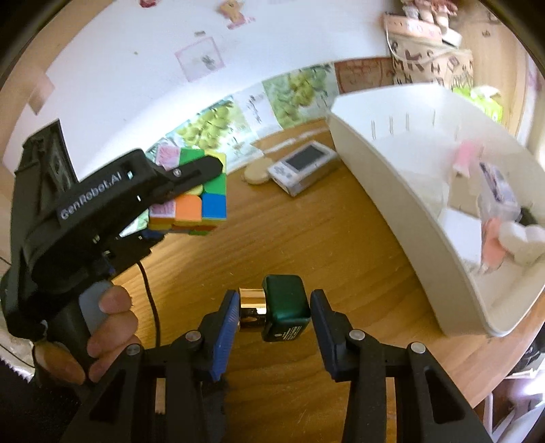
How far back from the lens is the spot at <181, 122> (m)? 0.348
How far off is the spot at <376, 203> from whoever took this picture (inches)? 8.4
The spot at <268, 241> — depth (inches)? 10.1
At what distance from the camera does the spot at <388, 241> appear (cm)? 20.0
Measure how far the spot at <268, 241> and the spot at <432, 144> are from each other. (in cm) 29.2
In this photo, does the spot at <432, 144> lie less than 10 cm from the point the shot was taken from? No
